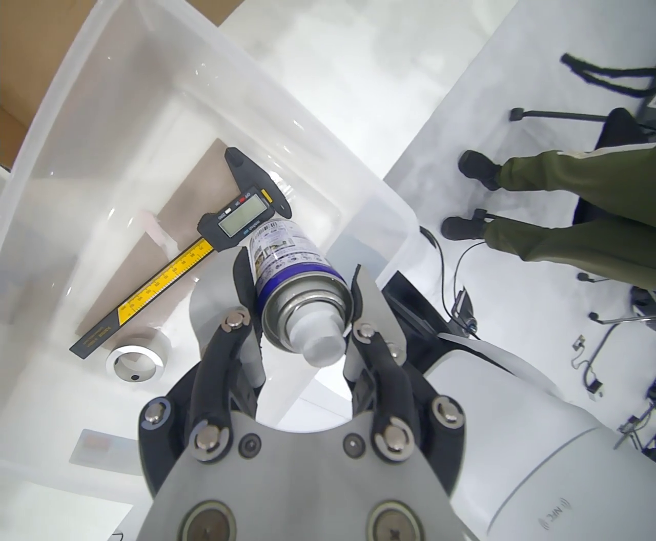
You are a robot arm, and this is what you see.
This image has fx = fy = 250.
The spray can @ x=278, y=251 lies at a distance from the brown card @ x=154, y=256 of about 14.3 centimeters.
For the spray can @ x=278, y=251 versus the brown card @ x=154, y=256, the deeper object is the brown card.
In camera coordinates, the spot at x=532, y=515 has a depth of 23.2 centimeters.
